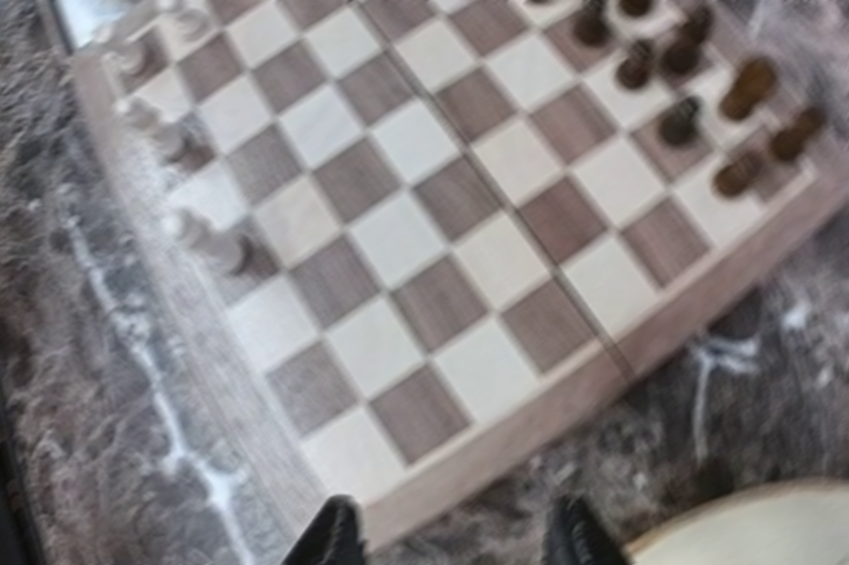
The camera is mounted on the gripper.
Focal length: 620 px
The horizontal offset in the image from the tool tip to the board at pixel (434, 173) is 1 cm to the left.
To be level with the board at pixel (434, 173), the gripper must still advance 17 cm.
